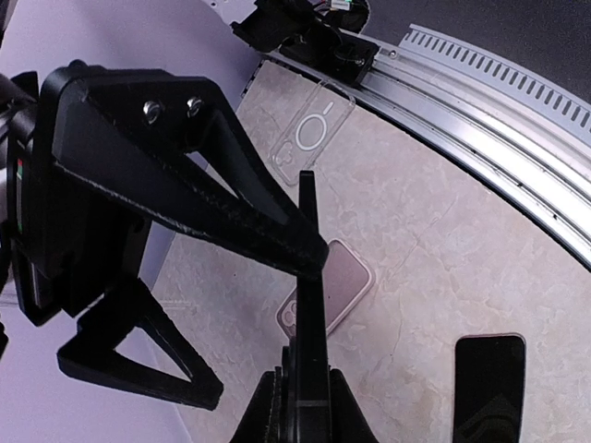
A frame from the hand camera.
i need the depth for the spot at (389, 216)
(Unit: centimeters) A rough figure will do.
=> approximately 35 cm
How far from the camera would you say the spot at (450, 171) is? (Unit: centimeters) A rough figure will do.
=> approximately 31 cm
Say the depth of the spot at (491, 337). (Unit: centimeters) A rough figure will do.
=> approximately 25 cm
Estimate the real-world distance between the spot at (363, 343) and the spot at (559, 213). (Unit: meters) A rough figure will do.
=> approximately 0.25 m
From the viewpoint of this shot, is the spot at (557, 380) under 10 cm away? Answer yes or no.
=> no
